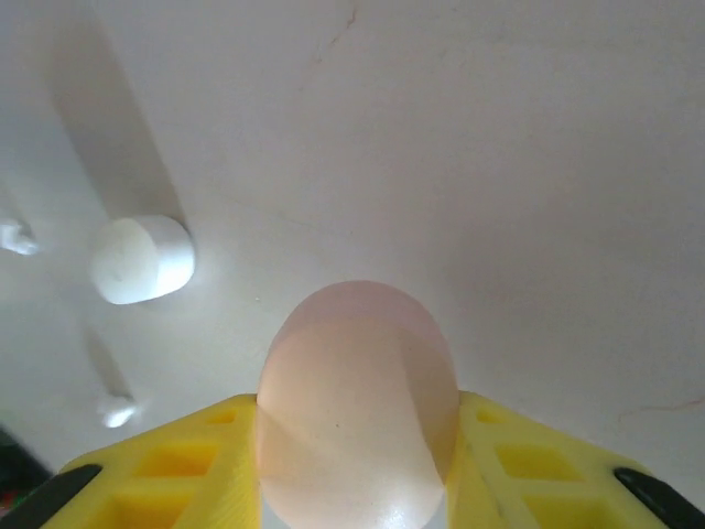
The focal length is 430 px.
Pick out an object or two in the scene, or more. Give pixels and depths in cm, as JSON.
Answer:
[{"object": "pink case", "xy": [355, 402], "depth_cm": 8.0}]

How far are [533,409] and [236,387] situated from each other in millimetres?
142

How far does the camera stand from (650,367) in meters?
0.127

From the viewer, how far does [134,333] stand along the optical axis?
25.6 cm

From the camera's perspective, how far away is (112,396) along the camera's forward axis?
0.282 m

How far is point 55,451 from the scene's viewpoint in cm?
34.8

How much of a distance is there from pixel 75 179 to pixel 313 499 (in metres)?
0.252

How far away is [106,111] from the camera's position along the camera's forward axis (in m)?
0.228

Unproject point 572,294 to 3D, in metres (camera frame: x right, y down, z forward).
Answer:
(0.069, 0.009, 0.134)

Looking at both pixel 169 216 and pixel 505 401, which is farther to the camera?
pixel 169 216

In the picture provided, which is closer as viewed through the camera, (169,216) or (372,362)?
(372,362)

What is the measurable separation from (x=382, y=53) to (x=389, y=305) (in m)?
0.102

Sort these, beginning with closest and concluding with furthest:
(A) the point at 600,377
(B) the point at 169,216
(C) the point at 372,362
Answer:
(C) the point at 372,362 < (A) the point at 600,377 < (B) the point at 169,216

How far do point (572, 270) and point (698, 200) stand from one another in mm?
36

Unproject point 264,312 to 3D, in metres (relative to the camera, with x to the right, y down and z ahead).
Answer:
(-0.039, 0.022, 0.200)

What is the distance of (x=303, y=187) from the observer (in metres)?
0.176

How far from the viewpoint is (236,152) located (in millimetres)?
189

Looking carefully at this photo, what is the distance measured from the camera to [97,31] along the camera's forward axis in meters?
0.218
